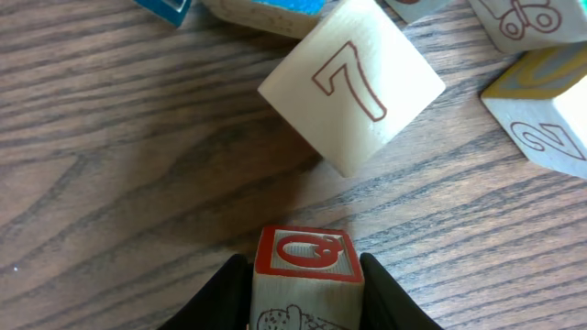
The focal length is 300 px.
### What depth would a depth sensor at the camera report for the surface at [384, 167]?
10.0 centimetres.

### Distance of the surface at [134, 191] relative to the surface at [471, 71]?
11.8 centimetres.

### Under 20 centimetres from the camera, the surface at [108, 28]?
Yes.

